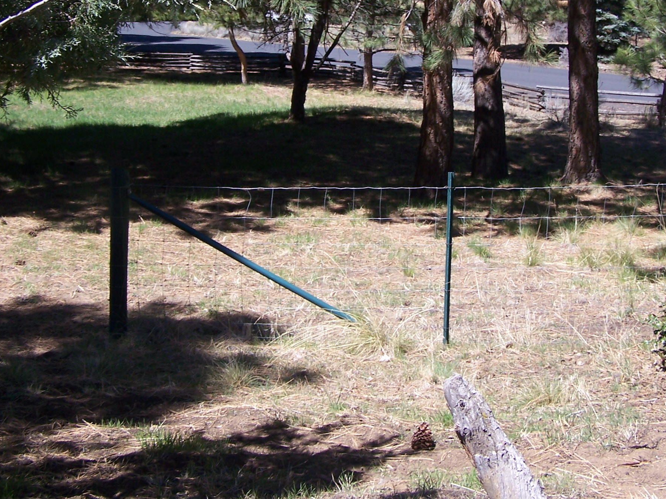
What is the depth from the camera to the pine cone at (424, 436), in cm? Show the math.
Edge pixels: (423, 421), (423, 450)
Real size across the view ≈ 11.3 cm
Apparent size = 450 − 421 = 29 px
Focal length ≈ 1060 px
Distance = focal length × real size ÷ apparent size = 1060 × 11.3 ÷ 29 = 413.0 cm
